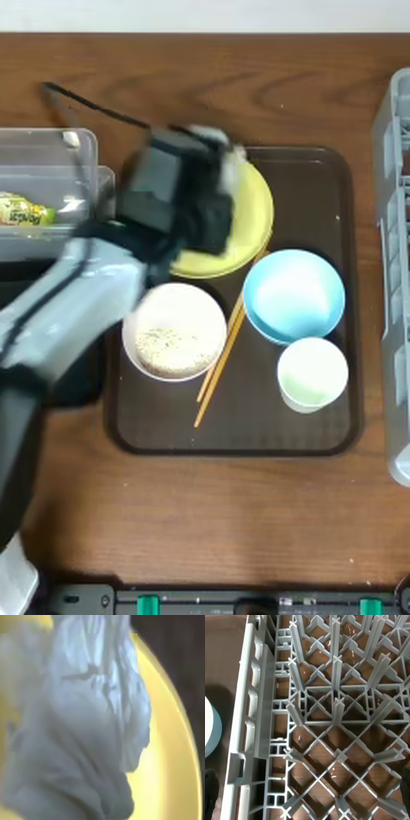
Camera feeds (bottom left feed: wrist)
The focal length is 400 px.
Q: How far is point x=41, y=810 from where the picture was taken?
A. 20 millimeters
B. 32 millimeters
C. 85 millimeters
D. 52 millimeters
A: C
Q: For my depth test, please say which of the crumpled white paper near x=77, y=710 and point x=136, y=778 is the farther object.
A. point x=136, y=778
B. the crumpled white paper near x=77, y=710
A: A
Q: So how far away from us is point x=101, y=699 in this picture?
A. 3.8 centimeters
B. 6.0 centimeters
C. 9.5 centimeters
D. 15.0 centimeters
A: C
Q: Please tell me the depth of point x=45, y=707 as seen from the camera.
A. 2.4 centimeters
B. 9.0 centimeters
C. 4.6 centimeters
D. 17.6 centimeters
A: B
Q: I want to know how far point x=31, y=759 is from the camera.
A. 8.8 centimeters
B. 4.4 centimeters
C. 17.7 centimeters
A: A
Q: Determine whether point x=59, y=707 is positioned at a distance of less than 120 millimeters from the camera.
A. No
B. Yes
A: B
